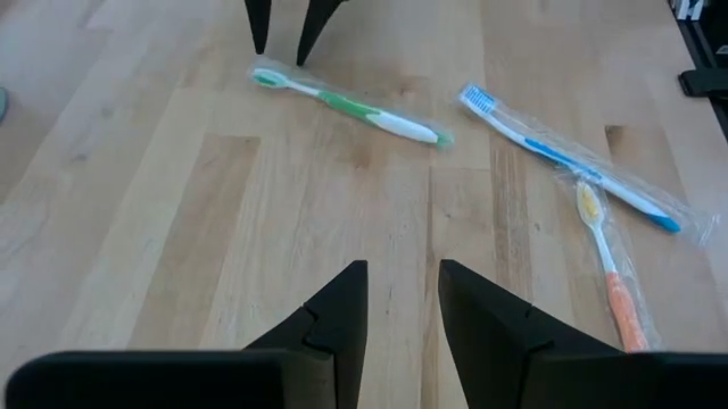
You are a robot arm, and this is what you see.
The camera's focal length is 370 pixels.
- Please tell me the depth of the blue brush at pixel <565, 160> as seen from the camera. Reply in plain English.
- Estimated at 0.277 m.
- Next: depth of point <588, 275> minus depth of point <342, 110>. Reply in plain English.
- Just about -0.072 m.
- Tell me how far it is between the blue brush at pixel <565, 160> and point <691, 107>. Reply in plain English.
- ~0.132 m
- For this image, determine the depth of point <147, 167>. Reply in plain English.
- Close to 0.295 m.
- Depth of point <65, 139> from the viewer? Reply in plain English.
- It's 0.312 m away.
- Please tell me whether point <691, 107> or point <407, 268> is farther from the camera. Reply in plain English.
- Farther: point <691, 107>
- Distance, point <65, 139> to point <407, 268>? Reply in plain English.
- I'd say 0.309 m.
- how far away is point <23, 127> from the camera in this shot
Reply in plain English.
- Around 0.319 m.
